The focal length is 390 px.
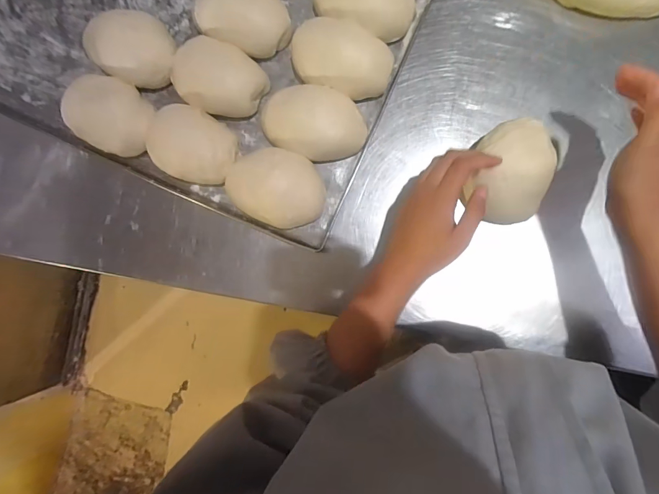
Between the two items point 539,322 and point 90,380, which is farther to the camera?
point 90,380

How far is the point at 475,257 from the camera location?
503 mm

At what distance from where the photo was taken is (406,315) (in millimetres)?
500

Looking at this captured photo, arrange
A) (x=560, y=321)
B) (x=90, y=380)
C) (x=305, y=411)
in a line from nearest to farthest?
1. (x=305, y=411)
2. (x=560, y=321)
3. (x=90, y=380)

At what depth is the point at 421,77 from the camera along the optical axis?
49.2 centimetres

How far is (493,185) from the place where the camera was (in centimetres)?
41.3

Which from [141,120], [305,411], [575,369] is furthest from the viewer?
[141,120]

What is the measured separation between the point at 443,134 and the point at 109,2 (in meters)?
0.52

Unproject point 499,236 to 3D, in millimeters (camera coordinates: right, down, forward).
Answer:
(223, -14, 496)

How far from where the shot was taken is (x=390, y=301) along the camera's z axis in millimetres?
376

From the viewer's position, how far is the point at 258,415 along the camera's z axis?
322mm

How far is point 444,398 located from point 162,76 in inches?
20.42

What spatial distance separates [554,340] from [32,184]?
745 millimetres

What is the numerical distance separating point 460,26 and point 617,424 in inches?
18.78

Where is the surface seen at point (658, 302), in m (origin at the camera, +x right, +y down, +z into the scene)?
(0.283, 0.048, 0.317)

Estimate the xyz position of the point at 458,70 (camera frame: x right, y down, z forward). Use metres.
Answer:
(0.168, -0.230, 0.485)

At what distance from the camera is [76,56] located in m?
0.58

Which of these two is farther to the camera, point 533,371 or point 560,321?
point 560,321

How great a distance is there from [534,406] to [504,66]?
1.417ft

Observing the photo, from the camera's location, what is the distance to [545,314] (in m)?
0.48

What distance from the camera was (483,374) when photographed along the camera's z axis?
25.2cm

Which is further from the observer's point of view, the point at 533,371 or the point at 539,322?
the point at 539,322

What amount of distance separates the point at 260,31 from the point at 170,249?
31.3 centimetres
